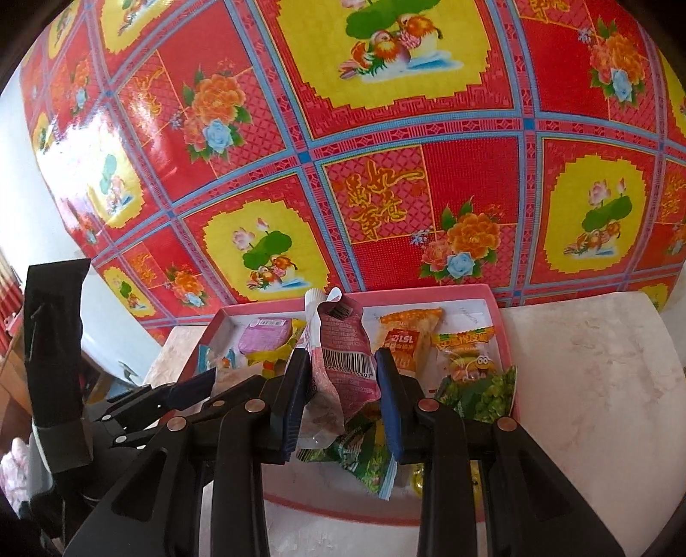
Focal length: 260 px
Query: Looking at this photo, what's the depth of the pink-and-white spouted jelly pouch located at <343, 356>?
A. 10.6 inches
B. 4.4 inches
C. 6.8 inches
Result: B
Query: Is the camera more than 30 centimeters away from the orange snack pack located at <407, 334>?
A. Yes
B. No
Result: B
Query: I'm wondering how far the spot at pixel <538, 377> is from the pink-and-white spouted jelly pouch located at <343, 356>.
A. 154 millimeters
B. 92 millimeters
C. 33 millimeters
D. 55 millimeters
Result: A
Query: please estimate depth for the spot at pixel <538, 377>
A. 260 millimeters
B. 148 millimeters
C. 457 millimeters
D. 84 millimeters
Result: B
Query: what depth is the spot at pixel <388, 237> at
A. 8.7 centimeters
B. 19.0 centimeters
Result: B
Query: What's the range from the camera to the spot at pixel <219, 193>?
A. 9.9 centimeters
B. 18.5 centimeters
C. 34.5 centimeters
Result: B
